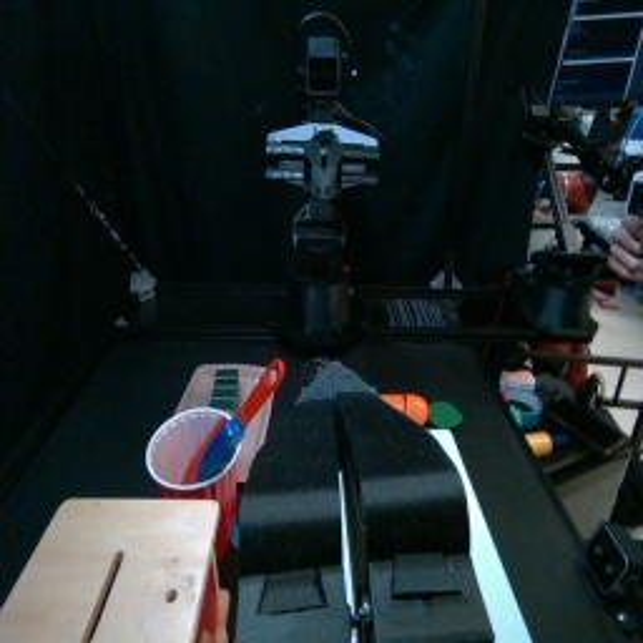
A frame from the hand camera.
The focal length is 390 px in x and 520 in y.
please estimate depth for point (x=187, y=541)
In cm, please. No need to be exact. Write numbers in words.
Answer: Thirty centimetres
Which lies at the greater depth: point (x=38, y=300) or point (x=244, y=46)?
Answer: Point (x=244, y=46)
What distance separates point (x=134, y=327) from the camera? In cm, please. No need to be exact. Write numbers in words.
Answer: Seventy-five centimetres
